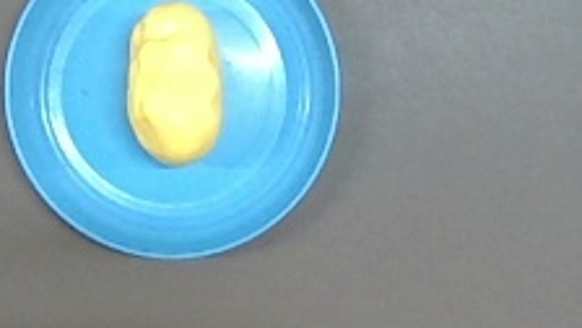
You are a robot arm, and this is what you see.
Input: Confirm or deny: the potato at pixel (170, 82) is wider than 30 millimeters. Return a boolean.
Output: true
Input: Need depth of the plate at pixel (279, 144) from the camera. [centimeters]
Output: 60 centimeters
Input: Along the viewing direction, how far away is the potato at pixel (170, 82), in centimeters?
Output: 56 centimeters
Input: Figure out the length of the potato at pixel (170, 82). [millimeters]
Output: 93 millimeters
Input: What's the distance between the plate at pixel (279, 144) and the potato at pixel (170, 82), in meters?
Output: 0.08 meters
